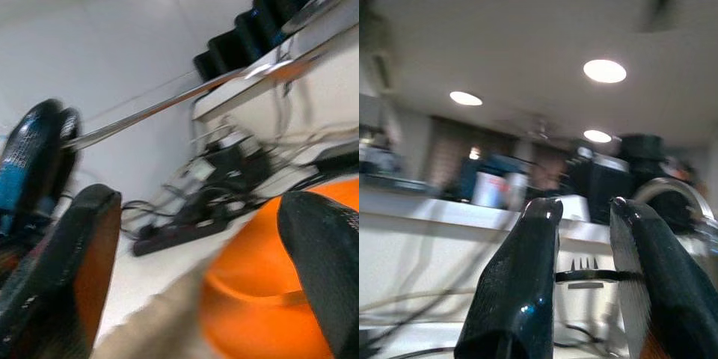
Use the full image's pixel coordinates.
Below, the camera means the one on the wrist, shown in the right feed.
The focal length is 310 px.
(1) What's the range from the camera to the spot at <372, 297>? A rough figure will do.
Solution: 47cm
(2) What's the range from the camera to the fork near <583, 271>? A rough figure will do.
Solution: 9cm
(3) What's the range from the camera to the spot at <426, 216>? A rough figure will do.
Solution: 50cm
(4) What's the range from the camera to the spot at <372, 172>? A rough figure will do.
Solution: 50cm
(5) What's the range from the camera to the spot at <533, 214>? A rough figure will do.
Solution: 8cm
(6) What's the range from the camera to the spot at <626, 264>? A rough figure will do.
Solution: 8cm
